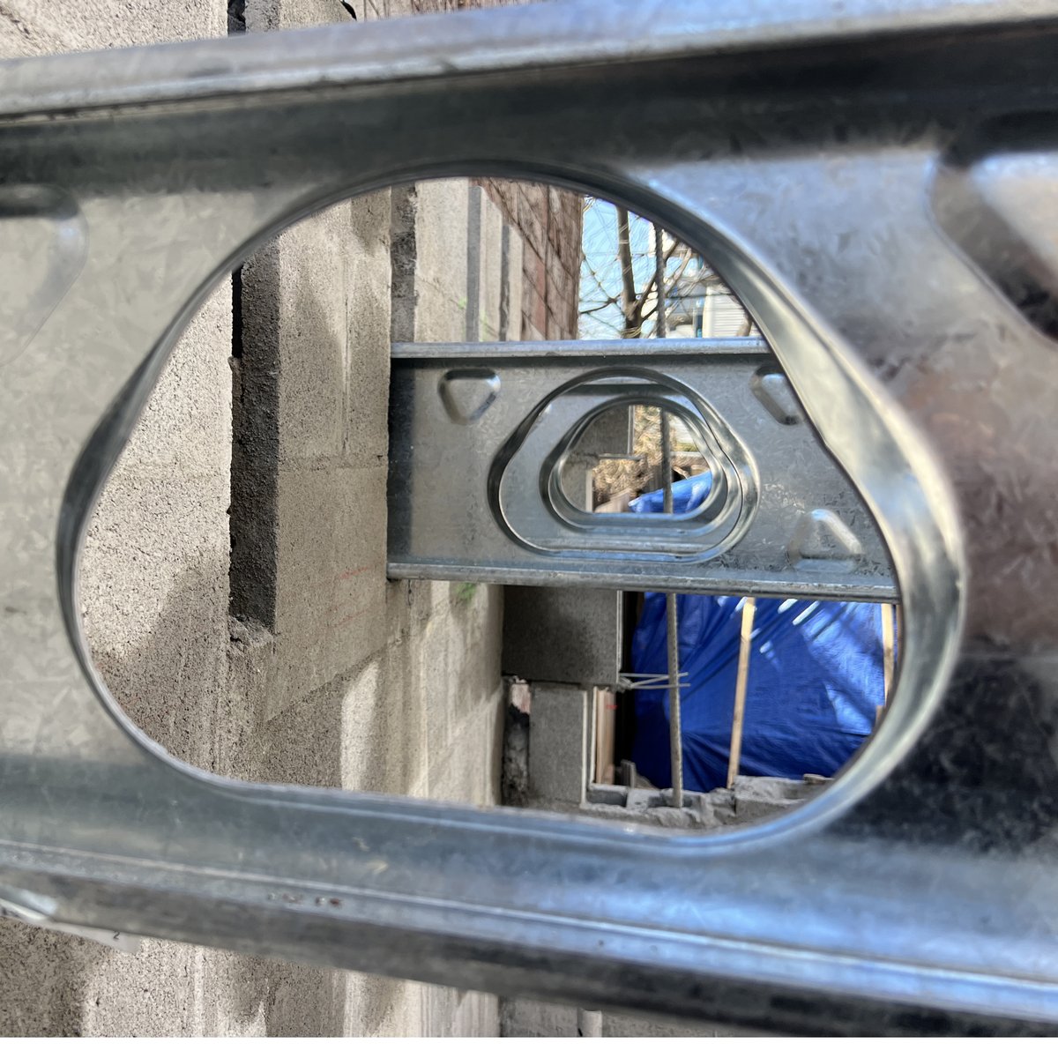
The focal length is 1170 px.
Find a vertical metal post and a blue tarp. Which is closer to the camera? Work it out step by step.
Vertical metal post: at (666, 487), depth ≈ 177.6 cm
Blue tarp: at (782, 681), depth ≈ 279.8 cm
Depths: 177.6 < 279.8
Closer to the camera: vertical metal post
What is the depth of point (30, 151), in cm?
70.6
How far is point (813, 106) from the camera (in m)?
0.675
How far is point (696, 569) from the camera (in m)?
1.165
